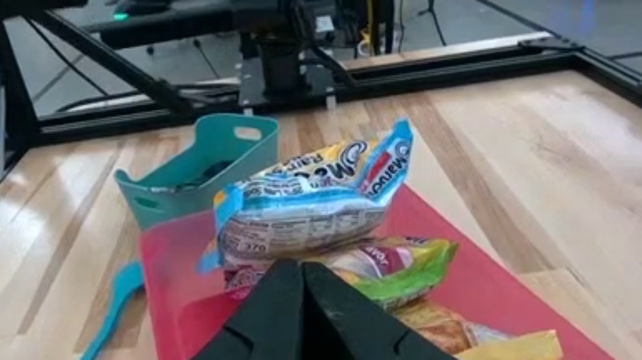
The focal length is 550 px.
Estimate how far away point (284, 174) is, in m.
0.32
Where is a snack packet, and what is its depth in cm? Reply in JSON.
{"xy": [307, 205], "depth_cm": 29.5}
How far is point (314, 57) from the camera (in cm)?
72.8
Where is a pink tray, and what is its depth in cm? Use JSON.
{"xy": [192, 305], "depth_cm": 39.8}
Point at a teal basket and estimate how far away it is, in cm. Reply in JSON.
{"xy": [167, 195], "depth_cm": 44.2}
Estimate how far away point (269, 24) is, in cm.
65.5
